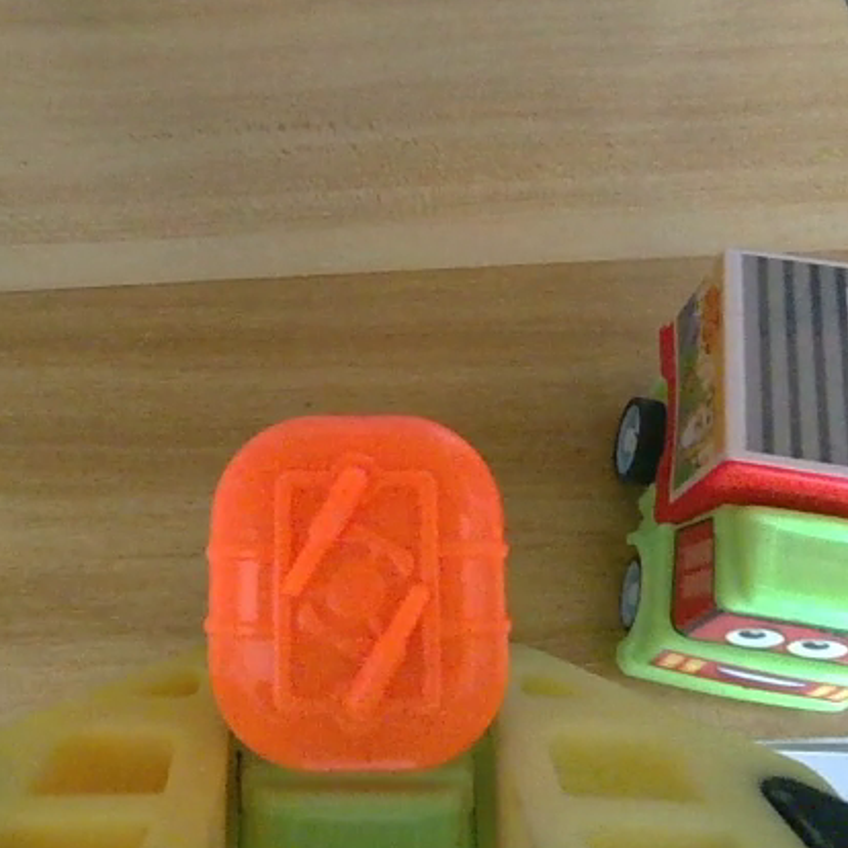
If I put my fingers on the right side of the orange-topped toy located at (359, 625), from the camera's view, are they between the orange-topped toy located at (359, 625) and the blocky toy located at (795, 439)? yes
Scanning the photo from the right edge inward, does the blocky toy located at (795, 439) show up earlier than the orange-topped toy located at (359, 625)? yes
Suppose you skip the blocky toy located at (795, 439) except when it is nearer the camera than the orange-topped toy located at (359, 625). Do you skip the blocky toy located at (795, 439)? yes
